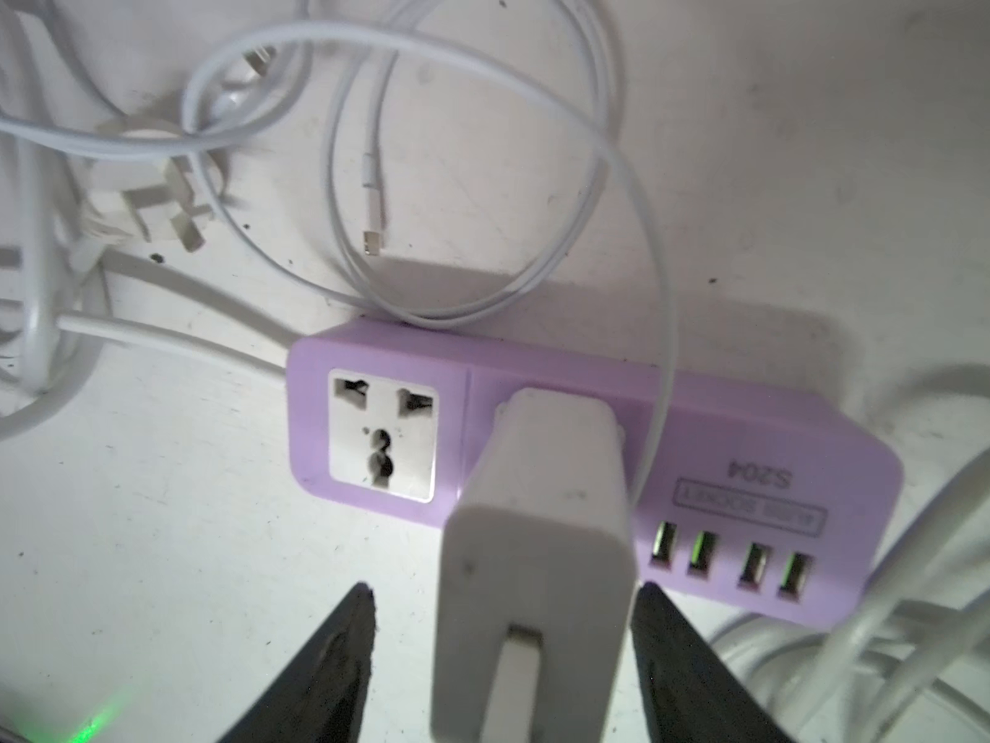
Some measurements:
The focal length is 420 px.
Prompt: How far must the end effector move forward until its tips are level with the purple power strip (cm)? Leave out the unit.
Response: 1.5

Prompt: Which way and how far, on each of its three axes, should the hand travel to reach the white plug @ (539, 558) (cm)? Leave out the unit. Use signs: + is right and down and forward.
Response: 0.5, -3.8, -2.1

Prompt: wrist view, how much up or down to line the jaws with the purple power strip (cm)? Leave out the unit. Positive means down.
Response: -1.9

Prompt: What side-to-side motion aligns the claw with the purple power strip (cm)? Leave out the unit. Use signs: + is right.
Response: 6.5

